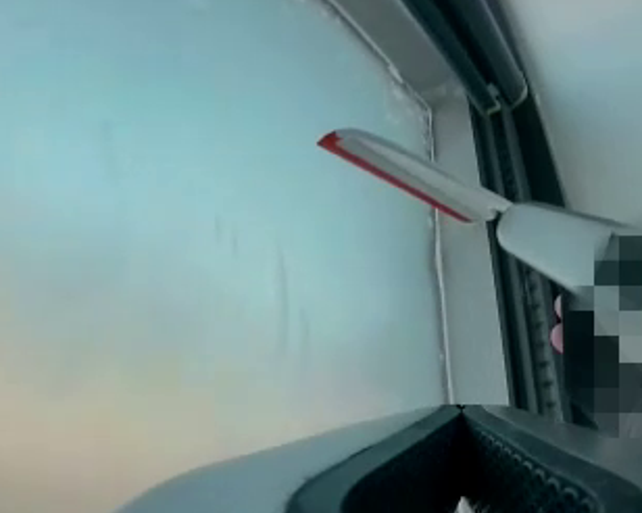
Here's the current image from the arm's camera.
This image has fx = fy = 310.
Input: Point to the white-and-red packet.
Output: white-and-red packet not visible
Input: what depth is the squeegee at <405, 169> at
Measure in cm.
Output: 15.7 centimeters
